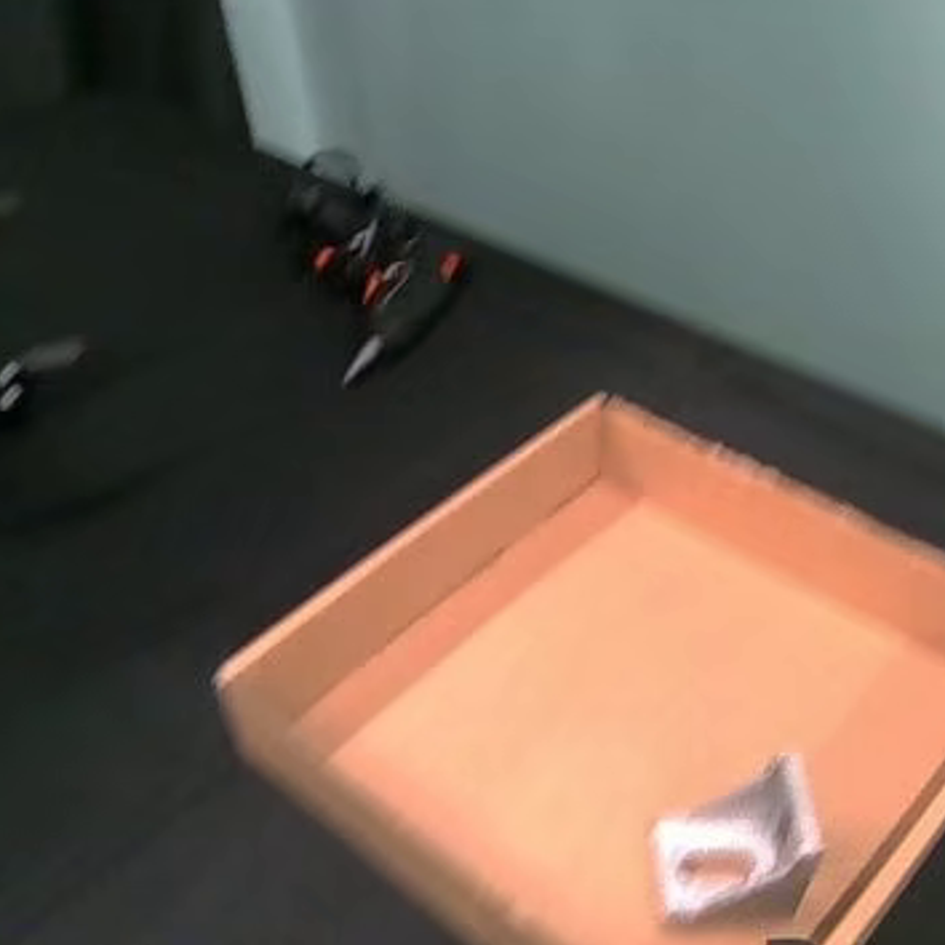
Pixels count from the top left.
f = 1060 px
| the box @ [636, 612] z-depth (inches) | 16.0 |
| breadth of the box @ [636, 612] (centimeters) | 20.1 |
